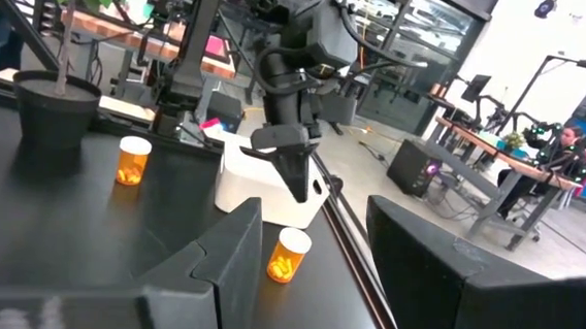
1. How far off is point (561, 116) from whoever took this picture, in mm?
Somewhere near 3529 mm.
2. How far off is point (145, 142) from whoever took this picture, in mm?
Somewhere near 549 mm.
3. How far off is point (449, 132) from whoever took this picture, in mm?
Somewhere near 3702 mm.
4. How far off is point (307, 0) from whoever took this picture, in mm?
Somewhere near 388 mm.
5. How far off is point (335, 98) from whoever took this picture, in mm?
Somewhere near 391 mm.
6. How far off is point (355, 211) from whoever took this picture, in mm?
Somewhere near 2805 mm.
